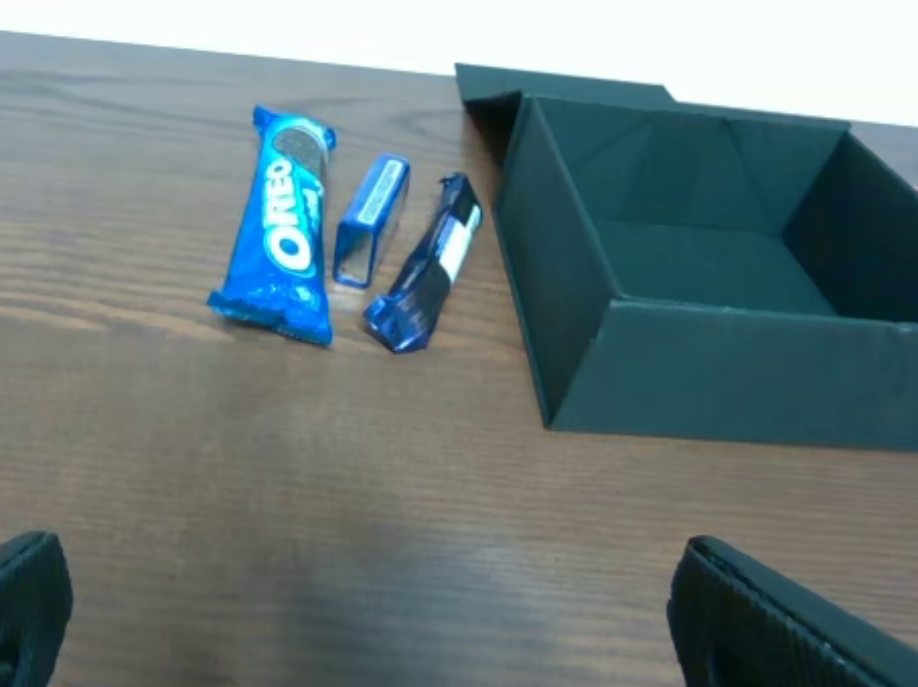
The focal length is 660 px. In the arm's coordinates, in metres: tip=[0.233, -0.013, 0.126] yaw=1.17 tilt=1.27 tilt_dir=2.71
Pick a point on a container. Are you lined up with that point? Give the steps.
Container: pixel (767, 351)
Where the gripper would land if lowered straight down: below the picture
Error right in the picture: about 0.168 m
Error up in the picture: about 0.139 m
Picture right, in the arm's axes = (cos(yaw), sin(yaw)) = (cos(1.17), sin(1.17)) = (0.390, 0.921)
Picture up, in the arm's axes = (-sin(yaw), cos(yaw)) = (-0.921, 0.390)
Move = error right * picture right + error up * picture up = 0.168 * (0.390, 0.921) + 0.139 * (-0.921, 0.390) = (-0.062, 0.209) m
Target = tip + move = (0.233, -0.013) + (-0.062, 0.209) = (0.171, 0.196) m
Distance to move = sqrt((-0.062)^2 + 0.209^2) = 0.218 m
Lined up (within 0.02 m)? 0.218 >= 0.02, so no
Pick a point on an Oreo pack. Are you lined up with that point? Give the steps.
Oreo pack: pixel (278, 227)
Where the gripper would land if lowered straight down: below the picture
Error right in the picture: about -0.032 m
Error up in the picture: about 0.229 m
Picture right, in the arm's axes = (cos(yaw), sin(yaw)) = (cos(1.17), sin(1.17)) = (0.390, 0.921)
Picture up, in the arm's axes = (-sin(yaw), cos(yaw)) = (-0.921, 0.390)
Move = error right * picture right + error up * picture up = -0.032 * (0.390, 0.921) + 0.229 * (-0.921, 0.390) = (-0.223, 0.060) m
Target = tip + move = (0.233, -0.013) + (-0.223, 0.060) = (0.010, 0.047) m
Distance to move = sqrt((-0.223)^2 + 0.060^2) = 0.231 m
Lined up (within 0.02 m)? 0.231 >= 0.02, so no
